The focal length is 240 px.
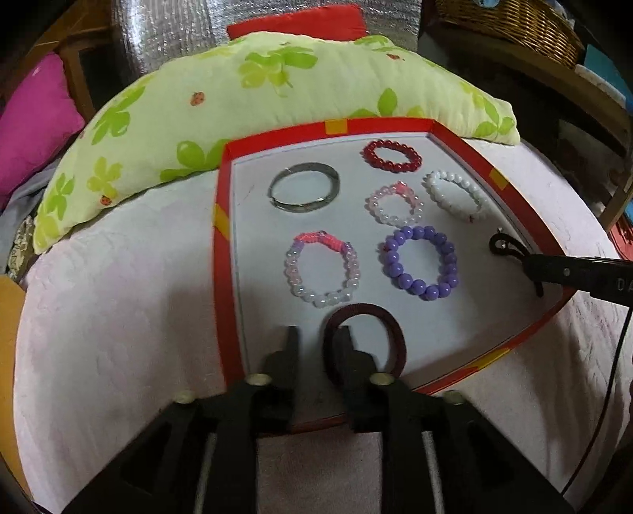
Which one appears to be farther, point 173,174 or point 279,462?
point 173,174

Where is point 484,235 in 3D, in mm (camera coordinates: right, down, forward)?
(145, -31, 172)

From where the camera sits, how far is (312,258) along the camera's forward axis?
16.5 cm

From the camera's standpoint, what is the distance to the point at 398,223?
0.175 meters

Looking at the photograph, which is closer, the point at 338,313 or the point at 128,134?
the point at 338,313

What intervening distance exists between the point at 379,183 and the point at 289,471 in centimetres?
22.7

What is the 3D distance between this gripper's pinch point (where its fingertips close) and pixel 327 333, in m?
0.007

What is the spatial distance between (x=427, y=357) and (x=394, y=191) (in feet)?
0.456

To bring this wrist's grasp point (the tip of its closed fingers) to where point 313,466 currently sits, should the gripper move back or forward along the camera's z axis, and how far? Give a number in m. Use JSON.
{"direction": "back", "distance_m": 0.033}

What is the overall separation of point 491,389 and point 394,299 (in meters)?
0.090

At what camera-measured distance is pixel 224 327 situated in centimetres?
11.9

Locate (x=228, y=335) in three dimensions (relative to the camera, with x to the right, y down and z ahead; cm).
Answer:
(-4.6, 3.4, 11.9)

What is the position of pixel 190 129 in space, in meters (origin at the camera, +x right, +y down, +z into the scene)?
(-0.138, -0.156, 0.206)

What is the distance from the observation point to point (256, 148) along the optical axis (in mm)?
238

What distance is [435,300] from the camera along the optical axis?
0.471ft

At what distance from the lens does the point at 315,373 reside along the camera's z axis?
12.4 cm

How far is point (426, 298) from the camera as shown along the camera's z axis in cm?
14.2

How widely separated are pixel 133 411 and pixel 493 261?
11.44 inches

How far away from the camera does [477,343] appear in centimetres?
12.4

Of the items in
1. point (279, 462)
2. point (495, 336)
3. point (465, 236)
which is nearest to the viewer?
point (279, 462)

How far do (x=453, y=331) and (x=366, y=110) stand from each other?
25.4cm

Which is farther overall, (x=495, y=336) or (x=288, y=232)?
(x=288, y=232)

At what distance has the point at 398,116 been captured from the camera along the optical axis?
0.249m

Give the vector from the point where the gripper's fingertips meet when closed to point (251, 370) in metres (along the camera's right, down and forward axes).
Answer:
(-0.036, 0.020, -0.006)

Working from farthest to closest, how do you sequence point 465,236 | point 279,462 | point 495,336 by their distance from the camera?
point 465,236
point 495,336
point 279,462

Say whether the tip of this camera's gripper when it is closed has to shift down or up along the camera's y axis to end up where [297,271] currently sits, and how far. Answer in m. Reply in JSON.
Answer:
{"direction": "up", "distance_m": 0.035}

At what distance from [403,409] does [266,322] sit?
0.098 m
